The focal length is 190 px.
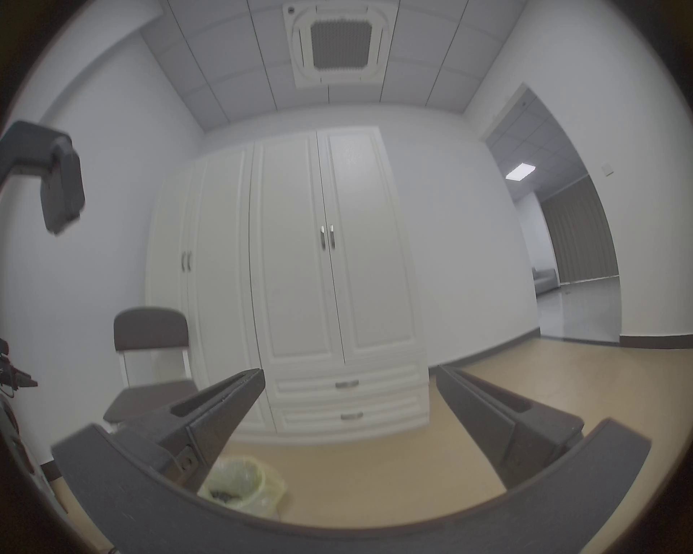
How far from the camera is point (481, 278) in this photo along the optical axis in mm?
1448

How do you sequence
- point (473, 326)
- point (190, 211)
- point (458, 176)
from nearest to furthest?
point (190, 211) → point (473, 326) → point (458, 176)

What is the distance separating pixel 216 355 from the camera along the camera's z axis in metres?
0.79

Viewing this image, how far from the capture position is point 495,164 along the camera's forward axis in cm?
163.2

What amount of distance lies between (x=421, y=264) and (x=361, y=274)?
2.629 feet

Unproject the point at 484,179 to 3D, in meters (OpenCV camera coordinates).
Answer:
(1.485, -1.051, 1.583)

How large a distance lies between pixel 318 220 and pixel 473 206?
5.083 ft

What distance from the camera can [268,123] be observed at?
1552 mm

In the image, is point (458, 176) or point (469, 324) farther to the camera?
point (458, 176)

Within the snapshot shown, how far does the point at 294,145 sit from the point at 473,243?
1.62 metres

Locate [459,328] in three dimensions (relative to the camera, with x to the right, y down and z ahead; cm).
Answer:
(95.3, 42.8, 140.0)

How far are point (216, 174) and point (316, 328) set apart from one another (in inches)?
42.54

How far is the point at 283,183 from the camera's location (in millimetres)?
909

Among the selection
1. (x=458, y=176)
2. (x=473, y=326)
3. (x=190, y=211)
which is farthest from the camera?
(x=458, y=176)

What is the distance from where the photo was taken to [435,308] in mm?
1414

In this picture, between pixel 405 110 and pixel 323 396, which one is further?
pixel 405 110

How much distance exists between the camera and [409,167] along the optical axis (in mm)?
1541

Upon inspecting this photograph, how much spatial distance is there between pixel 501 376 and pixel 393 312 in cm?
107.9

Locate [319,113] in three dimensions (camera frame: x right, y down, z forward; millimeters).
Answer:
(-274, -1741, 1586)

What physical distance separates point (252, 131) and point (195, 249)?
60.97 inches

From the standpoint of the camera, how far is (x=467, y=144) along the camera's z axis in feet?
5.38

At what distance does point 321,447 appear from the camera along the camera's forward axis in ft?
2.40

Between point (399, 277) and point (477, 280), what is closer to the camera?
point (399, 277)
